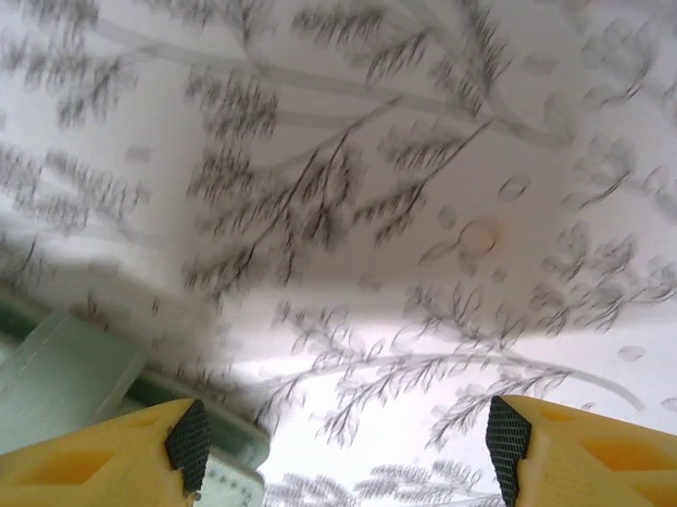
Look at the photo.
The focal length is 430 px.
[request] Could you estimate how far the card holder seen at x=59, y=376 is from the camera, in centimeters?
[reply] Roughly 8.7 centimeters.
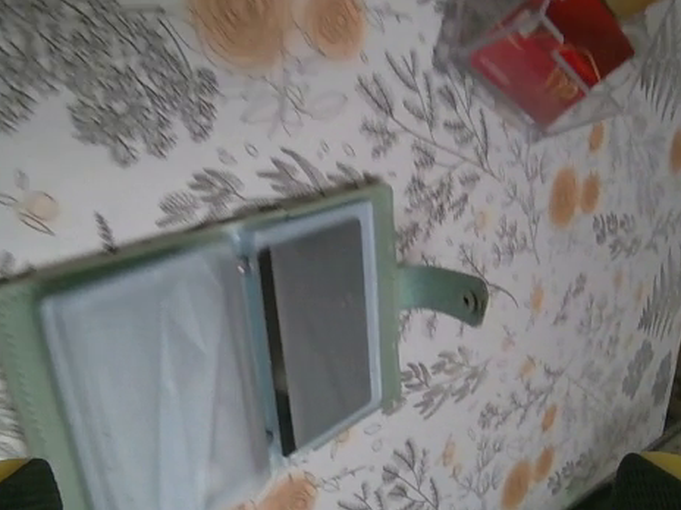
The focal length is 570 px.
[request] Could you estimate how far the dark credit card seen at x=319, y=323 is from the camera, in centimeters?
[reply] Roughly 22.5 centimeters.
